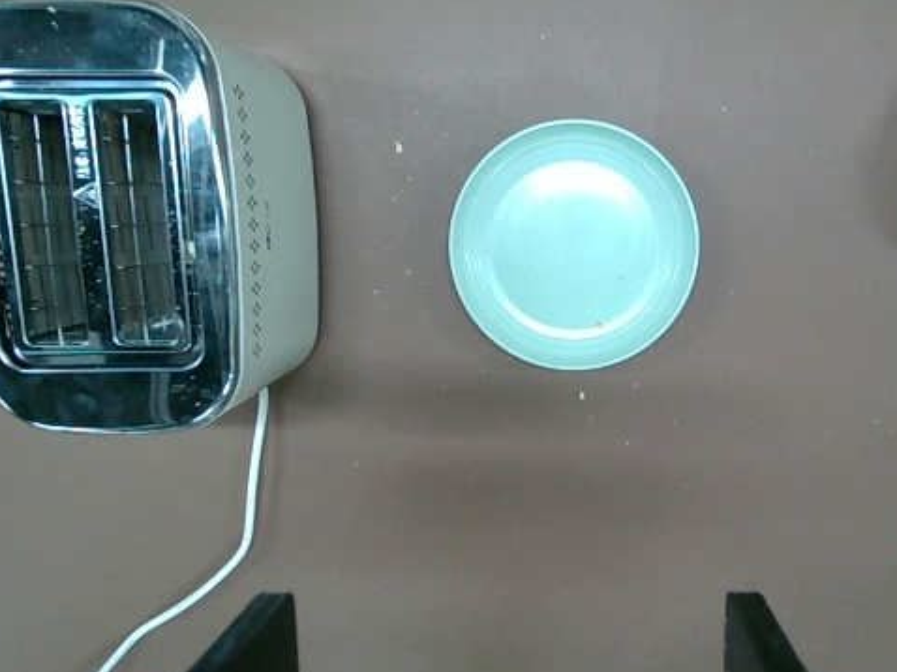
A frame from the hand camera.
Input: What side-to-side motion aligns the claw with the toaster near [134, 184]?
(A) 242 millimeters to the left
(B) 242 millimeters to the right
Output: (A)
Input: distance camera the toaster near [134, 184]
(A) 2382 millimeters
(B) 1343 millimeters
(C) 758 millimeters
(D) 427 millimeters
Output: (D)
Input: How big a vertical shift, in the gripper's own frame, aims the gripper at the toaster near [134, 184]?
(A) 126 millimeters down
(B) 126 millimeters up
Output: (B)
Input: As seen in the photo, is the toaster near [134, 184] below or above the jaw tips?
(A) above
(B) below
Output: (A)
